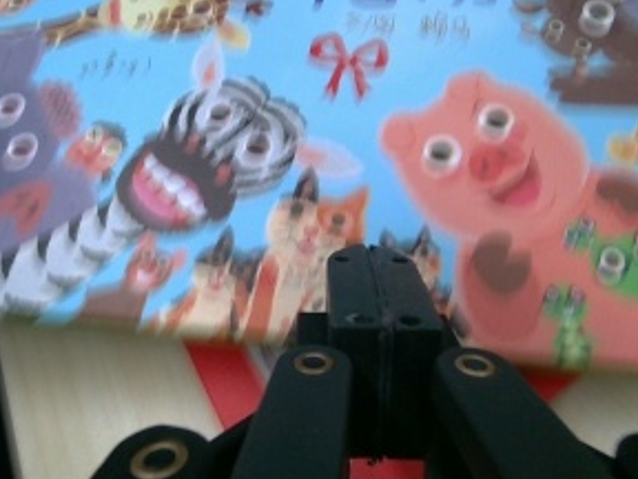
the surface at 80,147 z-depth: 124 millimeters
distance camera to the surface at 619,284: 96 millimeters
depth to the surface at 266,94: 134 millimeters
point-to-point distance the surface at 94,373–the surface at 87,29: 105 millimeters
